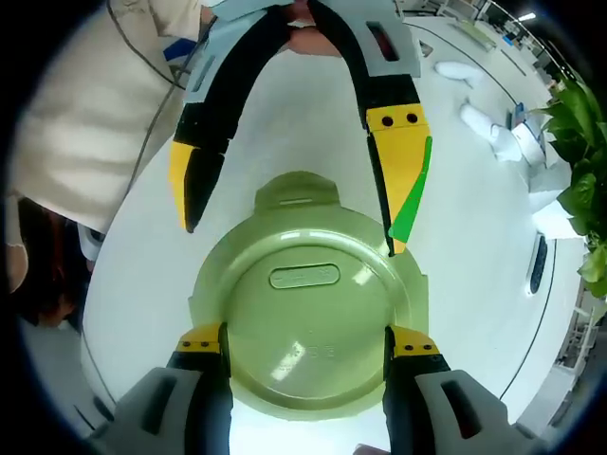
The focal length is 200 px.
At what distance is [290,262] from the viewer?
0.123 m

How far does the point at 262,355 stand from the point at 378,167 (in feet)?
0.429

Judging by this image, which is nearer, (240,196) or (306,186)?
(306,186)

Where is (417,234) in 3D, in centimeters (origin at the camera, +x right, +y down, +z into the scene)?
(11.1, 0.1, 19.7)

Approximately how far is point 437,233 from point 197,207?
0.227 meters

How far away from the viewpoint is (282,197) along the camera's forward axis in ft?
0.411

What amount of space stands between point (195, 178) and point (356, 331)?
5.13 inches

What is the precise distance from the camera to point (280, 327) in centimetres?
11.9

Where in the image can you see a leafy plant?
(579,142)

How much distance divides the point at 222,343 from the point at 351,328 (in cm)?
7.9

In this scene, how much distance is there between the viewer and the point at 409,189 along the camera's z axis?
60mm

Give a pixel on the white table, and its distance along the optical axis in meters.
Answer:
(475, 246), 0.196 meters

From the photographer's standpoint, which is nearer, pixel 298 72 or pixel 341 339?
pixel 341 339

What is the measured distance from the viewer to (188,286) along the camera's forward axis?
0.184 metres

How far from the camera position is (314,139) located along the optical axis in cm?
20.7

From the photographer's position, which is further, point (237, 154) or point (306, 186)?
point (237, 154)

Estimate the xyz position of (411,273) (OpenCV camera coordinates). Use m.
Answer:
(0.063, 0.026, 0.119)

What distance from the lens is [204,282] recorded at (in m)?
0.115

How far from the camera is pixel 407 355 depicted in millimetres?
70

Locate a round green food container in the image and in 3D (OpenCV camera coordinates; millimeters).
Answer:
[303, 313], at (-6, 50, 120)
